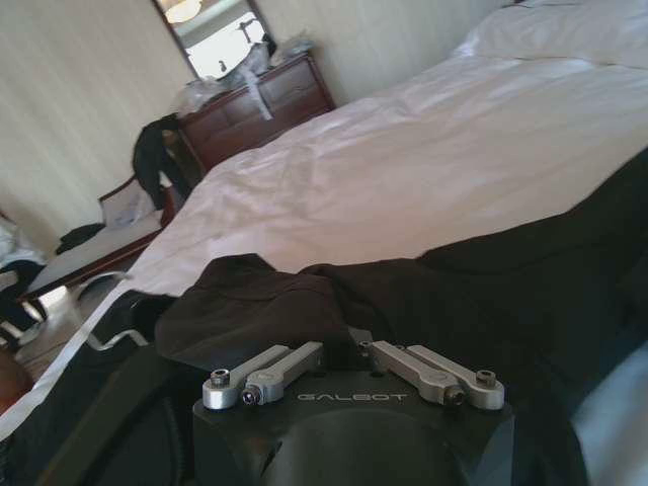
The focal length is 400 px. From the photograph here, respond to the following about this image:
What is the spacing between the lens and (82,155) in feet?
11.82

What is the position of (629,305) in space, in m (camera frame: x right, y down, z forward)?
(0.182, 0.035, 0.231)

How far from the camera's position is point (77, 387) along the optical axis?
0.34 metres

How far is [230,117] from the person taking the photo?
9.878ft

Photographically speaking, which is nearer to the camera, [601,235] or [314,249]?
[601,235]

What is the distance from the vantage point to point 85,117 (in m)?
3.46

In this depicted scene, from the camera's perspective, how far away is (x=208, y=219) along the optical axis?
39.71 inches

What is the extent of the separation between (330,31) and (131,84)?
5.686ft

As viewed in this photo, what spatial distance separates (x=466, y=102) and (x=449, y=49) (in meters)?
2.87

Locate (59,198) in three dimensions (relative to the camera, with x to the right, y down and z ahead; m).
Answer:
(-2.509, -0.449, 3.784)

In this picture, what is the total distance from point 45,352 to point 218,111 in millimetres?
2118

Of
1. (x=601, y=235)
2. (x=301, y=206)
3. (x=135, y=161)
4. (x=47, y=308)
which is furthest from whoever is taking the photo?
(x=47, y=308)

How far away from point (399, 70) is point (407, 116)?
2.62 metres

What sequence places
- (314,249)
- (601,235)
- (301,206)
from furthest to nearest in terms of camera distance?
(301,206), (314,249), (601,235)

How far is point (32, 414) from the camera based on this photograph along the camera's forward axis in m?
0.37

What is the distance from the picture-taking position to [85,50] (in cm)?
322.3

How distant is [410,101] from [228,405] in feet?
3.70

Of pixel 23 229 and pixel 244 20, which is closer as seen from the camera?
pixel 244 20

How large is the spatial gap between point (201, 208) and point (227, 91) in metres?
2.13

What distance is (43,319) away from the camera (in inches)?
133.09

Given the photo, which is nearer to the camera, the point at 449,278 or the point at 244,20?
the point at 449,278

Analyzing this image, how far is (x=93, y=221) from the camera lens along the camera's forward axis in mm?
3881

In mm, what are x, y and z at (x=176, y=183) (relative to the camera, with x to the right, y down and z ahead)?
(-1035, -447, 2862)
